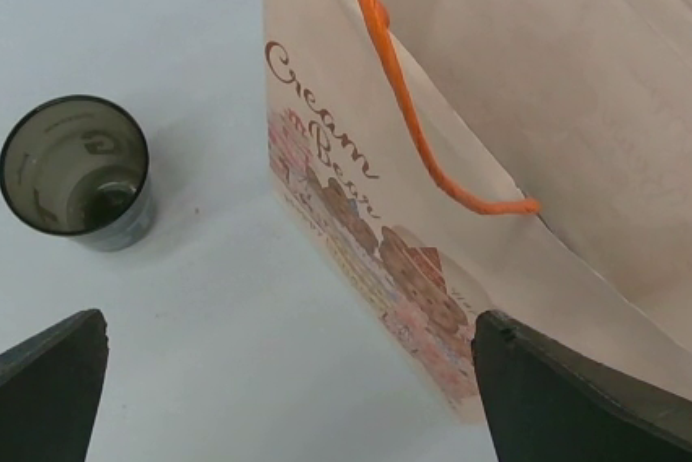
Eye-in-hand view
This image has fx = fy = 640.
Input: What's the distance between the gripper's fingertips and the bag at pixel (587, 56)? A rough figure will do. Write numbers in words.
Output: Two hundred twenty-six millimetres
